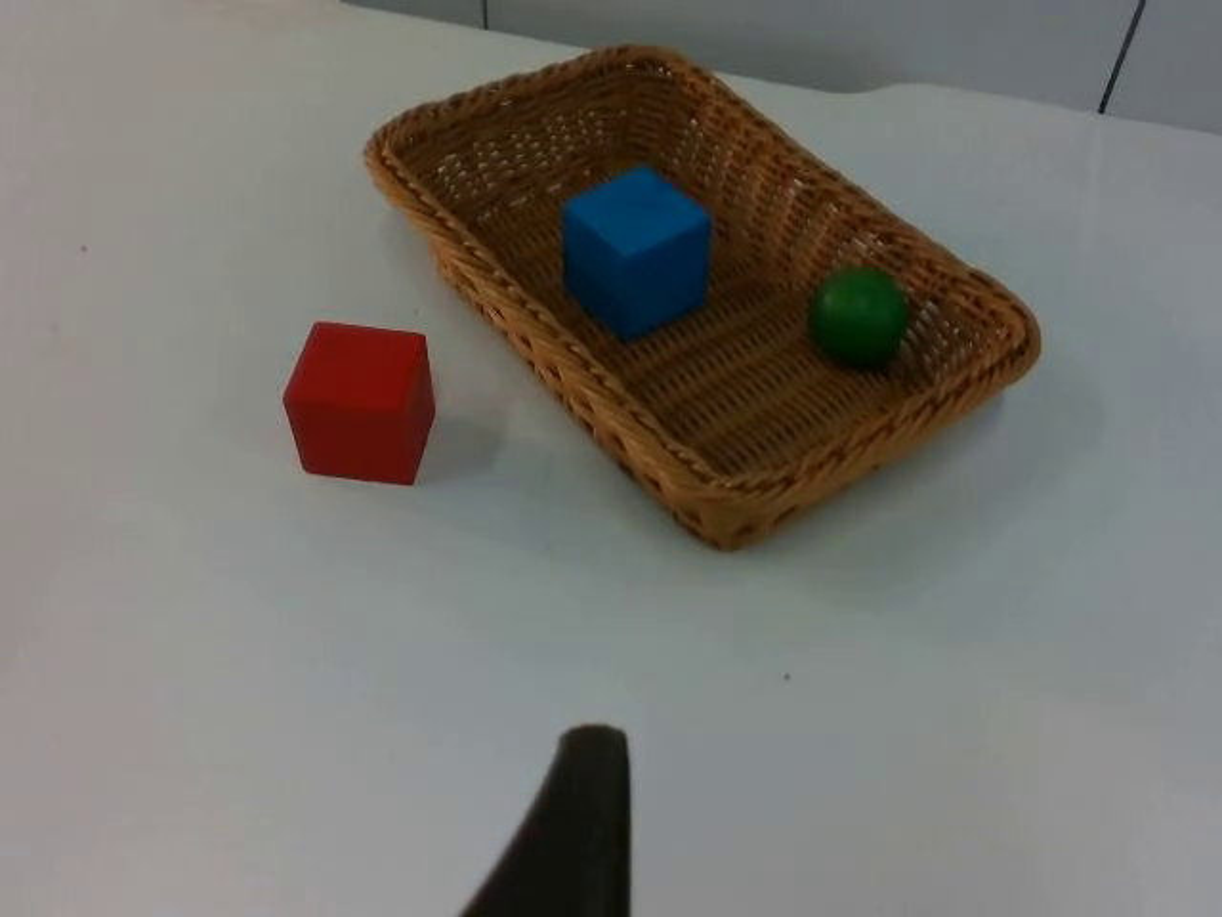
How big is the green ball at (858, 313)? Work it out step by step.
Physical span ≈ 4.3 cm
Edges: (842, 364), (873, 270)
Span in the image = √((873 − 842)² + (364 − 270)²) = 99 px
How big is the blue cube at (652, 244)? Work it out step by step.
Physical span ≈ 7.7 cm
Edges: (565, 286), (708, 218)
Span in the image = √((708 − 565)² + (286 − 218)²) = 158 px
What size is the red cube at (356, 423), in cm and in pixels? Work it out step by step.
Physical span ≈ 6.4 cm
Edges: (350, 476), (368, 326)
Span in the image = √((368 − 350)² + (476 − 326)²) = 151 px
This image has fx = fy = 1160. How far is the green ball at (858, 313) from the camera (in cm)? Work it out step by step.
Distance = focal length × physical span / span in the image = 1160 × 4.3 / 99 = 50.4 cm
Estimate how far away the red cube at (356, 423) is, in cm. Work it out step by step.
Distance = focal length × physical span / span in the image = 1160 × 6.4 / 151 = 49.2 cm
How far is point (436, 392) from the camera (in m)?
0.537
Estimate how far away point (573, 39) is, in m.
0.767
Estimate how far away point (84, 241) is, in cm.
59.8
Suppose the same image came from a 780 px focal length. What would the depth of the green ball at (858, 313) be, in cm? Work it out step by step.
Distance = focal length × physical span / span in the image = 780 × 4.3 / 99 = 33.9 cm
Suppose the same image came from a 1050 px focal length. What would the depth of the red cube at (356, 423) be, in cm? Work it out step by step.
Distance = focal length × physical span / span in the image = 1050 × 6.4 / 151 = 44.5 cm
